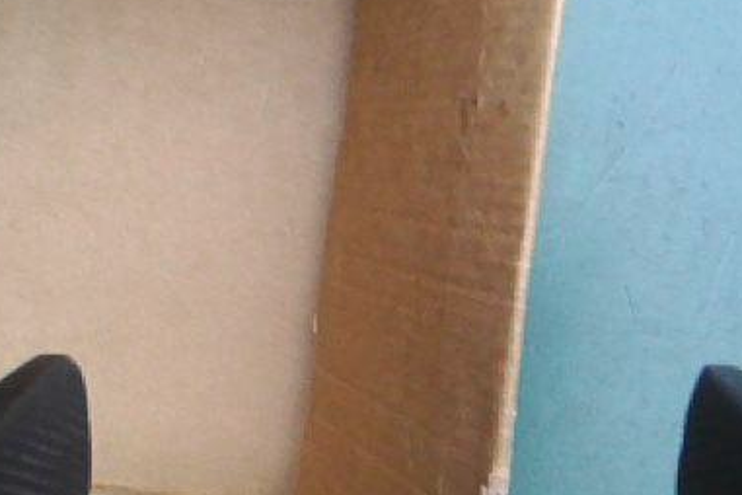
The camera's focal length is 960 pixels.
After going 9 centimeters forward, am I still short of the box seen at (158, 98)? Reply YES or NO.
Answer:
YES.
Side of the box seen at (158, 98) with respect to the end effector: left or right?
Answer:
Left.
